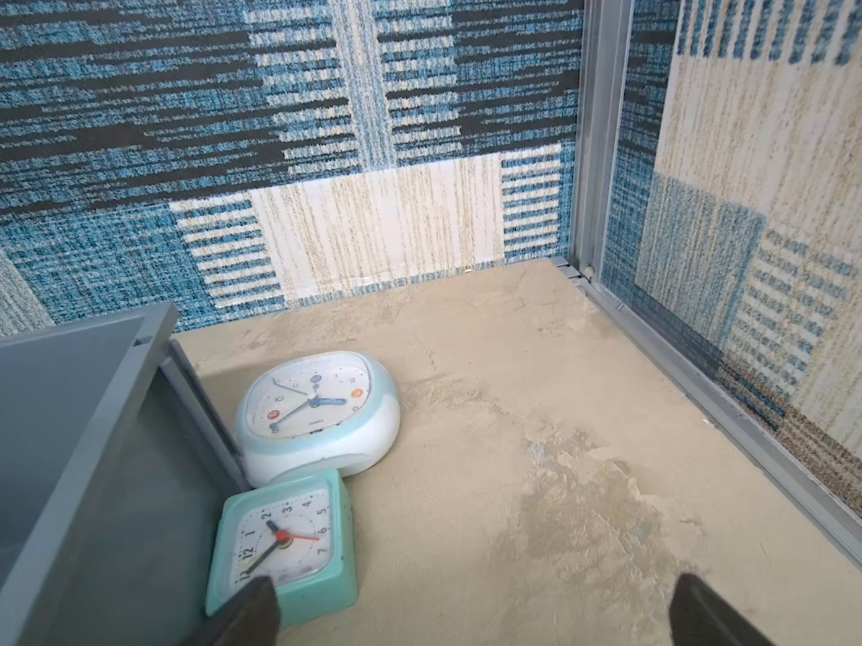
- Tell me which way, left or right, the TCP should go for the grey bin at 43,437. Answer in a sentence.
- In the photo, the grey bin at 43,437 is found to the left of the gripper.
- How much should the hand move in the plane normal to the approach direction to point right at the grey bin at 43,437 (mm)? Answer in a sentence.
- To center the grey bin at 43,437 on the tool axis, the gripper moves 227 millimetres left and 40 millimetres down.
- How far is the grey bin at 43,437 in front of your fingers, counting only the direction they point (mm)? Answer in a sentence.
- Only counting the approach direction, the grey bin at 43,437 is forward of the fingertip plane by 115 millimetres.
